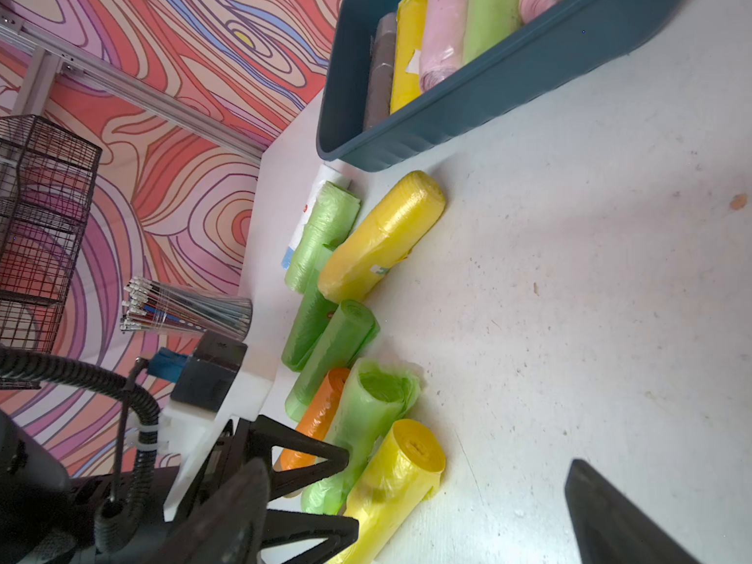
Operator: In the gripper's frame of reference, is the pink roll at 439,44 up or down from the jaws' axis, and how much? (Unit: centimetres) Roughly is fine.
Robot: up 14 cm
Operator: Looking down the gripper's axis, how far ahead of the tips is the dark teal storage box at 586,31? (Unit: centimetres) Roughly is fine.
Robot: approx. 17 cm
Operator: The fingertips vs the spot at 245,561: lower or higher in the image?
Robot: higher
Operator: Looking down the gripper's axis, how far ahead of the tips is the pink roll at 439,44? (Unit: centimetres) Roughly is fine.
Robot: approx. 28 cm
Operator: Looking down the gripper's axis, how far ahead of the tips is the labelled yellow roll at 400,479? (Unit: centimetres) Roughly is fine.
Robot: approx. 10 cm
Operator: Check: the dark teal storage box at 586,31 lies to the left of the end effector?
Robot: nope
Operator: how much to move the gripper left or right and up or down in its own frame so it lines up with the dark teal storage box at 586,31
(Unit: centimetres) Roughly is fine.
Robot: right 10 cm, up 13 cm
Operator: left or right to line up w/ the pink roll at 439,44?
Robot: right
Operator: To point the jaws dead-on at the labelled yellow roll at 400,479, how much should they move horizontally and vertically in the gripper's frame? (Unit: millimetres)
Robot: left 13 mm, down 138 mm
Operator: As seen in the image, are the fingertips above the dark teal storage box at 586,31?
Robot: nope
